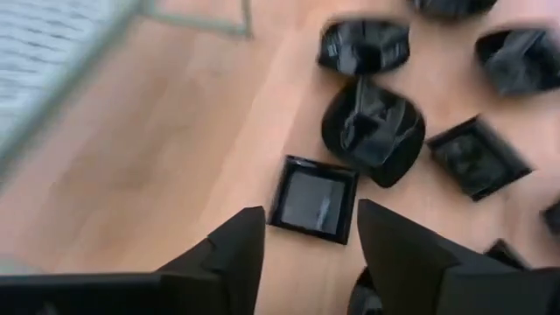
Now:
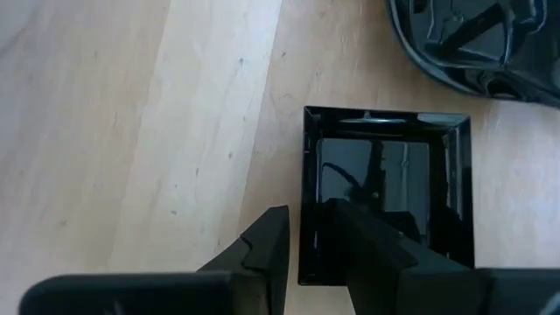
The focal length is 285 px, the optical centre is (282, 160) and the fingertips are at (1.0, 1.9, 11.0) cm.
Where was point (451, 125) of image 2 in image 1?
[351, 174]
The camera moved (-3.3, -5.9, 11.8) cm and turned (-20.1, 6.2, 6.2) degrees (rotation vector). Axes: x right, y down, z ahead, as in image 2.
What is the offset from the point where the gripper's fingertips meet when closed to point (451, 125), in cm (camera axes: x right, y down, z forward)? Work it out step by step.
Same point in image 1: (351, 174)
Lens distortion: small
Without the rotation = (351, 174) rotated by (20.1, -6.2, -6.2) degrees = (317, 66)
Disparity in x = 317 - 451 = -134 px
Pixels from centre = 317 - 282 = 35 px
Depth = (focal length × move right - pixels from centre × move ahead) / disparity = (285 × (-3.3) - 35 × 11.8) / (-134) = (-940.5 - 413) / (-134) = -1353.5 / (-134) = 10.1 cm
Right of the camera = (x - centre x) × depth / focal length = (451 - 282) × 10.1 / 285 = 6.0 cm
Down from the camera = (y - centre y) × depth / focal length = (125 - 160) × 10.1 / 285 = -1.2 cm
From the fingertips = (right, down, depth) - fingertips = (6.0, -1.2, 10.1) - (1.0, 1.9, 11.0) = (5.0, -3.1, -0.9) cm
Between the fingers? no
